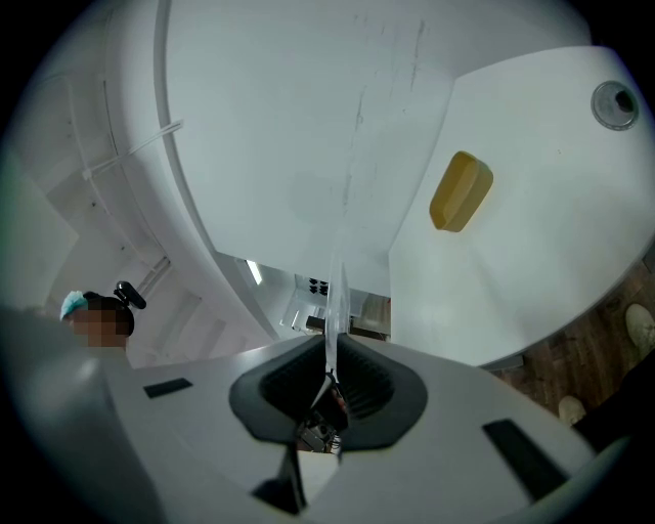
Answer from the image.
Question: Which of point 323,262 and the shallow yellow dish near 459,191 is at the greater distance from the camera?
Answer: Point 323,262.

